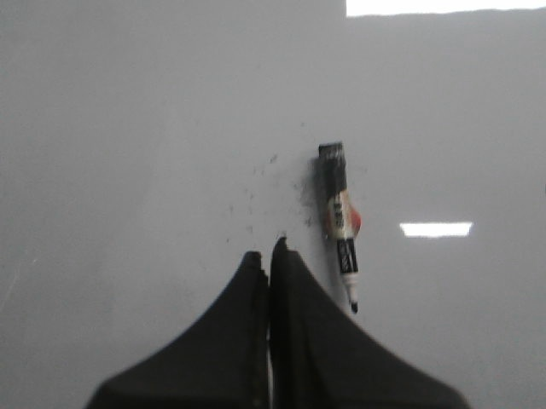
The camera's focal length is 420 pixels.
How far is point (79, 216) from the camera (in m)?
0.391
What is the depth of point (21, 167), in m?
0.406
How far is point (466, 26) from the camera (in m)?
0.388
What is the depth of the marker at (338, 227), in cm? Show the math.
Physical span ~ 2.7 cm
Edges: (326, 229), (359, 226)
Span in pixels = sqrt((359 - 326)**2 + (229 - 226)**2) = 33 px
Depth = focal length * physical span / span in pixels = 420 * 2.7 / 33 = 34.4 cm
